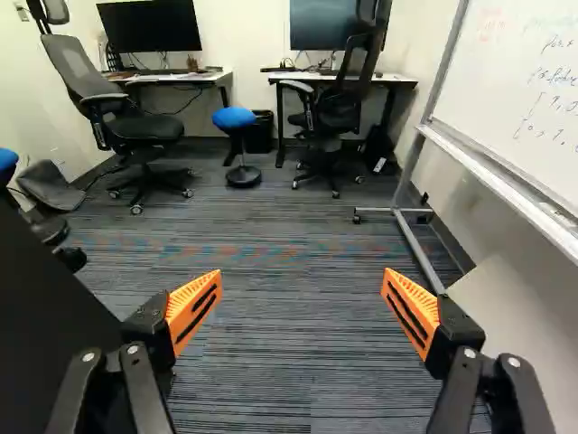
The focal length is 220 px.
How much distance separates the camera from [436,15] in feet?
5.005

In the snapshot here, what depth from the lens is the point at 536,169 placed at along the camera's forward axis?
58.5 centimetres

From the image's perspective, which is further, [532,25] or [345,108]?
[345,108]

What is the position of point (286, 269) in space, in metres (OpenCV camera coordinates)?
(-0.059, 0.252, 1.241)

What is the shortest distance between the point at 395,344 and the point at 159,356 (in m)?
1.068

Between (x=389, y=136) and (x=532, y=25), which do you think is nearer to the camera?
(x=532, y=25)

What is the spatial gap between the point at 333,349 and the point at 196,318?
928 millimetres

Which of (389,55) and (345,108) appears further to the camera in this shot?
(389,55)

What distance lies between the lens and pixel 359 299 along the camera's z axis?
1.101 m

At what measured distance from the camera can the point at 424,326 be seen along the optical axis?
0.122 metres

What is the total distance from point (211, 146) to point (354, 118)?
1.789 metres

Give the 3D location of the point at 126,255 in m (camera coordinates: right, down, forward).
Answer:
(-1.034, 0.178, 1.298)

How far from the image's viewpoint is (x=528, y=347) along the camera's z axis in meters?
0.690

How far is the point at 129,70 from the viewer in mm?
2166

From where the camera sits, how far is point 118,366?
100 millimetres

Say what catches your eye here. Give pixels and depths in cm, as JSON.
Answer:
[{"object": "carpet", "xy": [281, 371], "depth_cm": 85.8}, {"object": "blue-topped stool", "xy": [235, 119], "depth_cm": 153.5}]

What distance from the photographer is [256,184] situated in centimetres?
196.3

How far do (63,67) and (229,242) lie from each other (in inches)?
55.40
